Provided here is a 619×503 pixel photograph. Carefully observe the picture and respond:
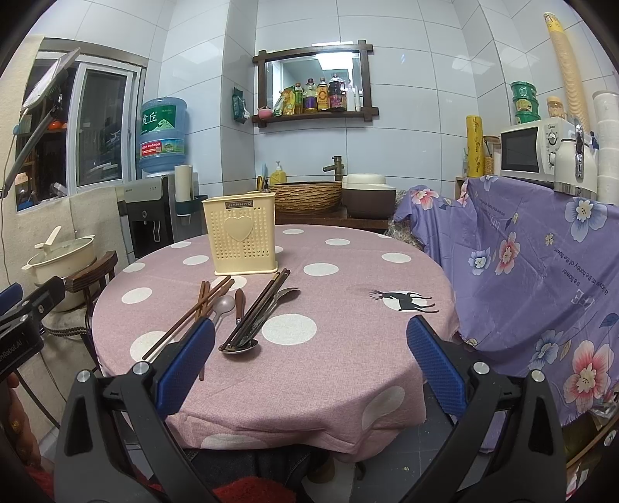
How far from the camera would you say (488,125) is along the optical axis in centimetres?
96.9

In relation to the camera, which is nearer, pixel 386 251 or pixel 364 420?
pixel 364 420

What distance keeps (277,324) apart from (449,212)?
88.5cm

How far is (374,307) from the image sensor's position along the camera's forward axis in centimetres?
34.1

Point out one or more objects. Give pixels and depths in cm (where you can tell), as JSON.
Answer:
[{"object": "purple floral cloth", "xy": [542, 263]}, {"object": "white microwave", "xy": [534, 149]}, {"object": "shiny metal spoon", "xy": [242, 346], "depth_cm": 24.8}]

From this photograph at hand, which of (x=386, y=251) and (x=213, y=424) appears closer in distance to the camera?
(x=213, y=424)

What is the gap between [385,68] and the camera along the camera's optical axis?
110.2cm

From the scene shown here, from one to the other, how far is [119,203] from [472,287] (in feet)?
5.582

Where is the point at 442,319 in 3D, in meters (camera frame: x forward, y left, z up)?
(0.292, -0.188, -0.099)

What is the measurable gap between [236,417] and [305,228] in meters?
0.702

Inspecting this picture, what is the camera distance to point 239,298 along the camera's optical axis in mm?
358

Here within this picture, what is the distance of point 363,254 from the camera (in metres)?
0.566

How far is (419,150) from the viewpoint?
4.066 feet

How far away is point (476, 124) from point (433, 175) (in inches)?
17.39

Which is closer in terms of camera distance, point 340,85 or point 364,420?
point 364,420

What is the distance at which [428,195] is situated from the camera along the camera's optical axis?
89.8 cm

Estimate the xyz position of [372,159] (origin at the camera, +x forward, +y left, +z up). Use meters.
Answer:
(1.320, -0.375, 0.538)

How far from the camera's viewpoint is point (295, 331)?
295 millimetres
